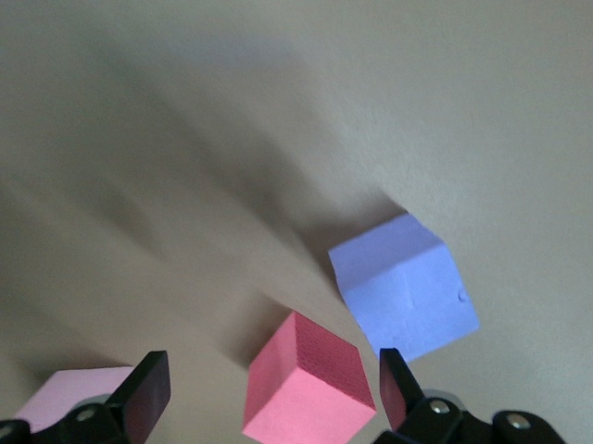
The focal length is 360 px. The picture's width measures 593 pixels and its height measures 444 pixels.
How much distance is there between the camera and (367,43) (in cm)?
20.3

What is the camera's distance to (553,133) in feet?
0.73

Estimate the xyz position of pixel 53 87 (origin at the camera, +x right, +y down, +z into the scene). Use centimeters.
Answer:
(-14.3, -7.9, 20.7)

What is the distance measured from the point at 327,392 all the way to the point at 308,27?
0.687ft

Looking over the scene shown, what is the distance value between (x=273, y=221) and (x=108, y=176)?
0.11 meters

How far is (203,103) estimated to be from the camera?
0.694 feet

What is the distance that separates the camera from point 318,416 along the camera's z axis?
0.21 metres

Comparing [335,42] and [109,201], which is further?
[109,201]

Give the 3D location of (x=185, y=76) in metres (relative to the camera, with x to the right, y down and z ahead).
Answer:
(-0.065, -0.085, 0.207)

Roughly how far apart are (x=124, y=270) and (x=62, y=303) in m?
0.05

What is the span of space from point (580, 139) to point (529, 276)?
0.10 meters

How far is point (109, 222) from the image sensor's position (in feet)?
0.76

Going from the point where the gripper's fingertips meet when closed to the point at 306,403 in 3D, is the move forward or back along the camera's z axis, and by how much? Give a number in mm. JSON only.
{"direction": "forward", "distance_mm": 45}

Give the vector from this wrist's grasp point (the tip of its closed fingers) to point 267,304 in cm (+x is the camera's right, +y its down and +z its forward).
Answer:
(-1.1, -0.2, 9.0)

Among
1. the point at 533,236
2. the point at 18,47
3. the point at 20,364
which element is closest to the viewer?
the point at 18,47

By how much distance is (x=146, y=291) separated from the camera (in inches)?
9.78

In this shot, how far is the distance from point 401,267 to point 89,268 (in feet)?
0.67

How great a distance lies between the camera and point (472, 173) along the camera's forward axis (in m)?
0.23

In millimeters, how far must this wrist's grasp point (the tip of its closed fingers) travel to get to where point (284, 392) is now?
57

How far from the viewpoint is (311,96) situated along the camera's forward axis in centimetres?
21.2

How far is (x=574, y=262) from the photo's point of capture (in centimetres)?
24.9

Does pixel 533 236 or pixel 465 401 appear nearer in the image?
pixel 533 236

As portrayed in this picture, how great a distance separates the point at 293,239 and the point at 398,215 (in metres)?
0.07

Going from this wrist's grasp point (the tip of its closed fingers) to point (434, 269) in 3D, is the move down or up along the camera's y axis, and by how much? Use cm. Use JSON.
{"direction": "up", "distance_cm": 3.6}

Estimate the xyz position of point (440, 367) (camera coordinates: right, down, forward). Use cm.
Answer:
(10.9, 11.1, 27.4)

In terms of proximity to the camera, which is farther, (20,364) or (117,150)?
(20,364)

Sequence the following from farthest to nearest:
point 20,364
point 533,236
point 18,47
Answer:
1. point 20,364
2. point 533,236
3. point 18,47
